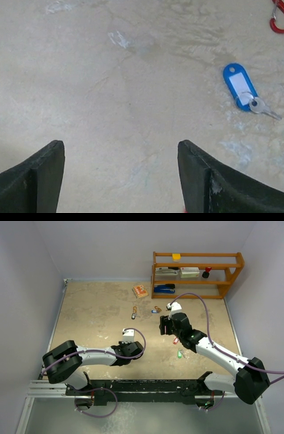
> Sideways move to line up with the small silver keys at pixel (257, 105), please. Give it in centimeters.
right by 12.8
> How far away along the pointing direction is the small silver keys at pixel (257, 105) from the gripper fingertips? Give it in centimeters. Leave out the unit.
9.5
